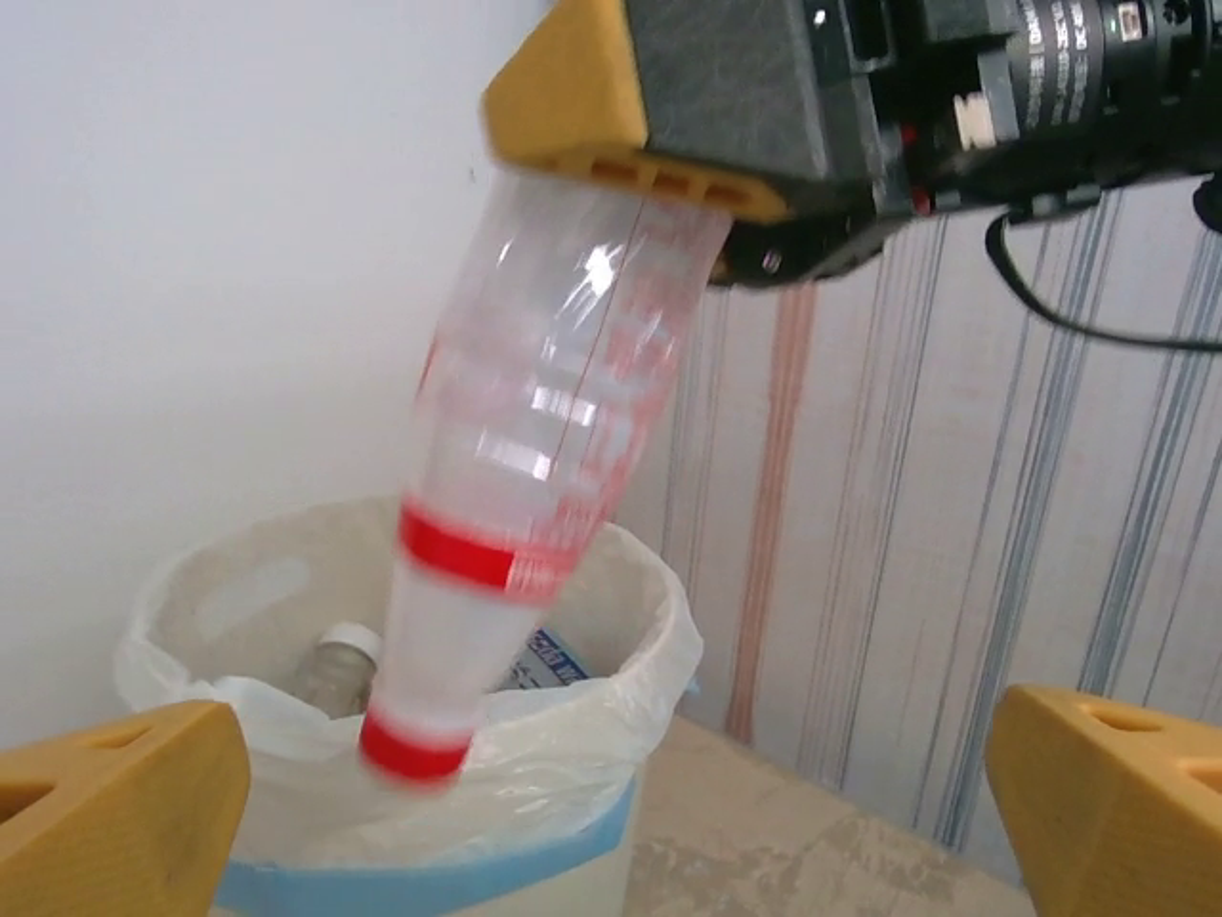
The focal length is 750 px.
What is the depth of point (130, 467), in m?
0.586
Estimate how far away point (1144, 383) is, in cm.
53.4
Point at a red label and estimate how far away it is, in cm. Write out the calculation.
Position in the image: (527, 574)
Endpoints: (400, 536), (561, 582)
Size in pixels = √((561 − 400)² + (582 − 536)²) = 167 px
Actual size ≈ 4.2 cm
Depth = focal length × actual size / size in pixels = 750 × 4.2 / 167 = 18.9 cm
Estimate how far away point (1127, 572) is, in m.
0.560
